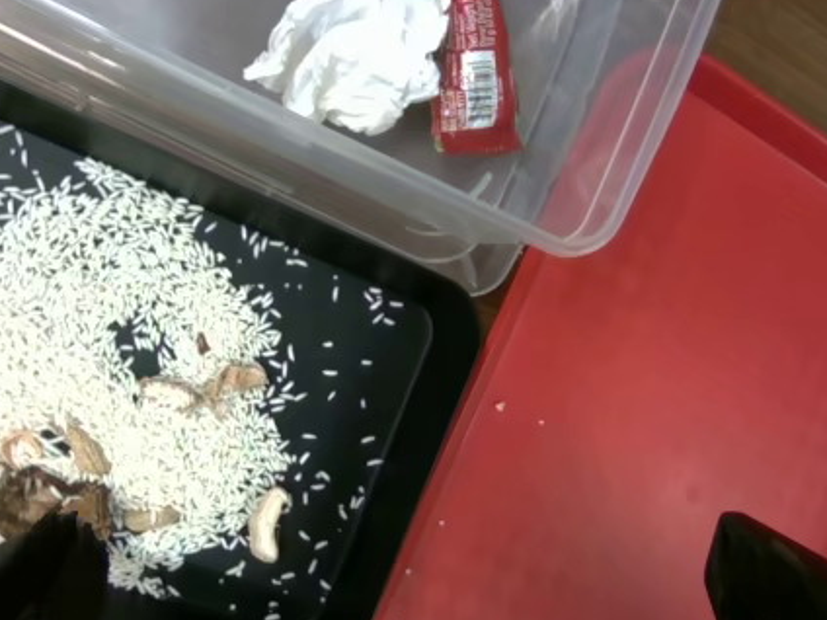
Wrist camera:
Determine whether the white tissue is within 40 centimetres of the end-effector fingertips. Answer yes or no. yes
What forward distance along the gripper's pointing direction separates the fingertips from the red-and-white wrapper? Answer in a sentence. Moving straight along its axis, the tool tip reaches the level of the red-and-white wrapper after 22.5 centimetres.
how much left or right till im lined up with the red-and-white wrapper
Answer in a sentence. Relative to the jaws, the side-to-side position of the red-and-white wrapper is 3.1 centimetres right.
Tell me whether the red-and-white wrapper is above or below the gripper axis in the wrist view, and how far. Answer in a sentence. To bring the jaws onto the red-and-white wrapper vertically in the wrist view, the gripper should travel 3.8 centimetres up.
